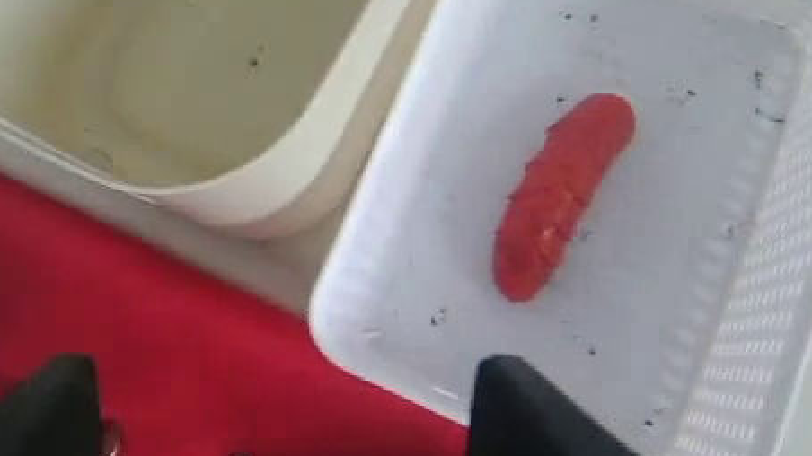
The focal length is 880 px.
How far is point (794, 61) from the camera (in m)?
0.364
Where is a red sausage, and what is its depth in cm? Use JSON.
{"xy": [556, 191], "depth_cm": 35.2}
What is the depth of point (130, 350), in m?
0.394
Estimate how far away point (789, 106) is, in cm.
36.1
